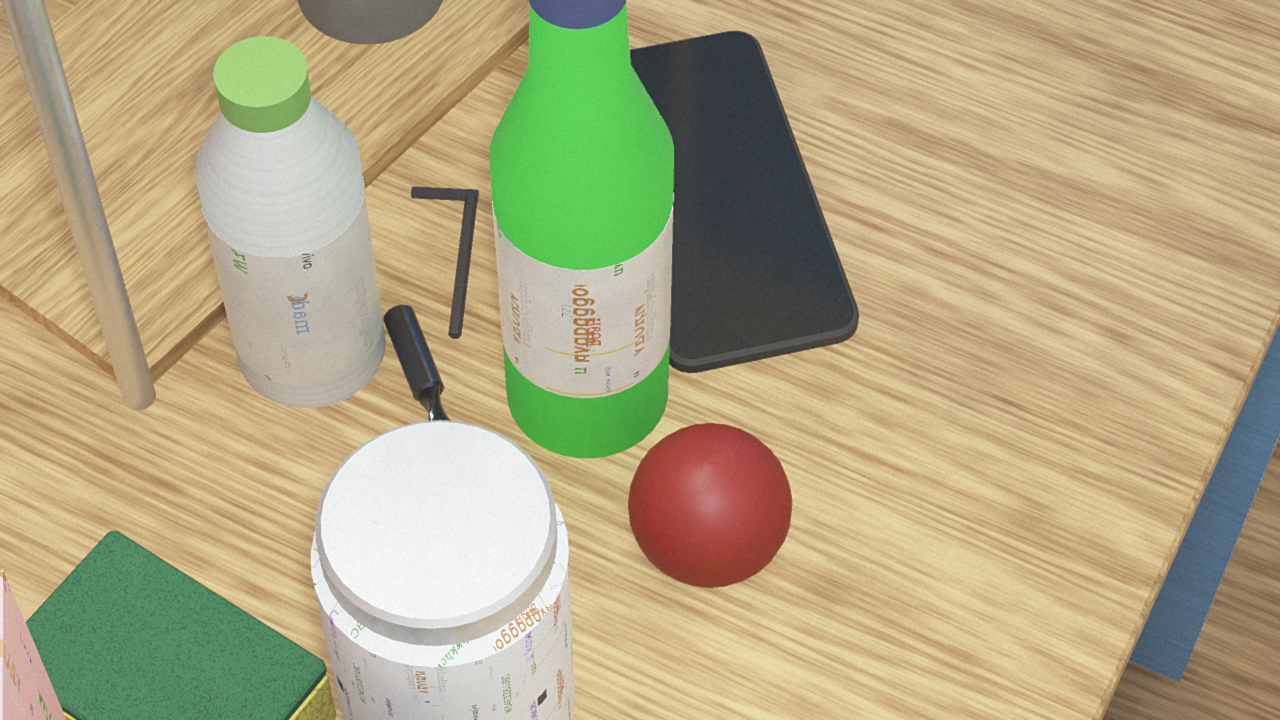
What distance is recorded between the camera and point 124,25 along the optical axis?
39.43 inches

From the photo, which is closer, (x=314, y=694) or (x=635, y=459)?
(x=314, y=694)

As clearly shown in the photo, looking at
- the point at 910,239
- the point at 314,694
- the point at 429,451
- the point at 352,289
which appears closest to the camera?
the point at 429,451

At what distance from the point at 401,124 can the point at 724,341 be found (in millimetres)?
162

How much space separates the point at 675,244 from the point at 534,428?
0.325 feet

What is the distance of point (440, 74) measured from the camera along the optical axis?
987mm

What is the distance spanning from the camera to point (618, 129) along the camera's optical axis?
2.516 ft

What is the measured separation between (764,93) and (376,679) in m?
0.338

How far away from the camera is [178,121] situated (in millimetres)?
973

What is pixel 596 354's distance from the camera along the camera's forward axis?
0.842 meters

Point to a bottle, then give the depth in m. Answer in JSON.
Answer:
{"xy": [289, 231], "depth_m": 0.822}

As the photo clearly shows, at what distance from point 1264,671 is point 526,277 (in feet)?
3.431

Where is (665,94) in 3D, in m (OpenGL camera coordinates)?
(0.010, 0.106, -0.984)

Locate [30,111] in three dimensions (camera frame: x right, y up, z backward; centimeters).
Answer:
(-24.1, 9.8, -97.6)

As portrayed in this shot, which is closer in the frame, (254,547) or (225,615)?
(225,615)

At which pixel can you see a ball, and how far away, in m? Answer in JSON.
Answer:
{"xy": [710, 505], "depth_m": 0.824}

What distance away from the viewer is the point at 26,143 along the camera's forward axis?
96.7 cm

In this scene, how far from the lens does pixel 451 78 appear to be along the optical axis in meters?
0.986

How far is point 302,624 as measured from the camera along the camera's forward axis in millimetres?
858
